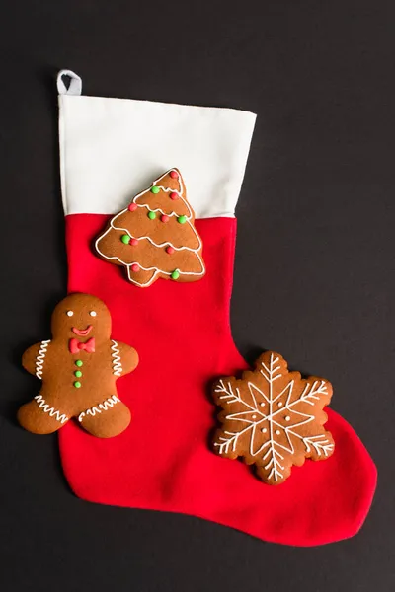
The range from the camera to the gingerbread cookie at (78,372) is 0.663 m.
The range from the camera to the snowflake cookie at (273,418) is 0.672 m.
The range from the camera to the gingerbread man head at (81,319) is 0.668 m.
The range from the camera to the christmas stocking at (181,332) is 0.685 m.
The range from the camera to the white fabric at (148,151) is 0.685 m.
The range from the camera to the surface at (291,467) is 0.677 m.
From the gingerbread cookie at (78,372) to the snowflake cookie at (273,418) it is 0.158 m.
